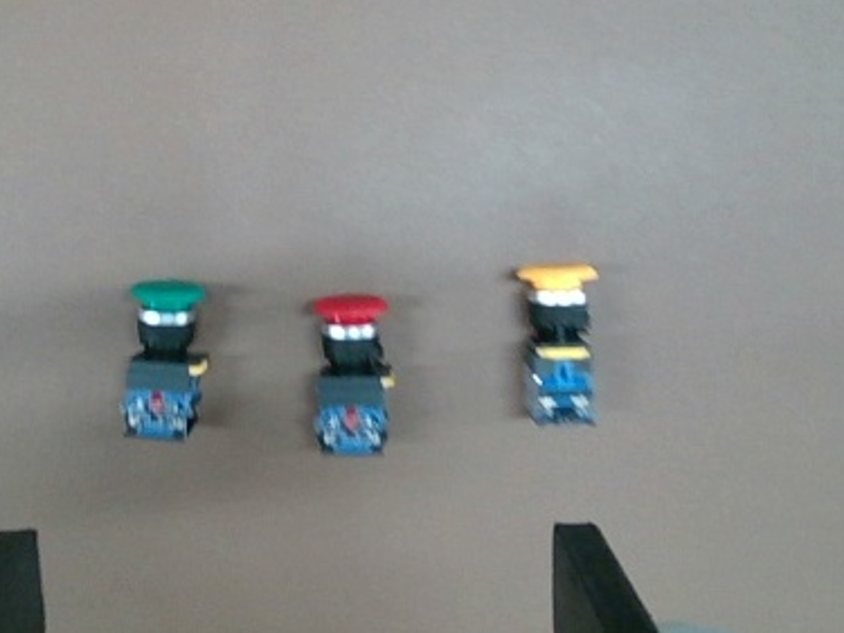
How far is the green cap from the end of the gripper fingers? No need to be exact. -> ~11 inches
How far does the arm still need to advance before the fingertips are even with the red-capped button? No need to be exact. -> ~11 inches
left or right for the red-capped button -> right
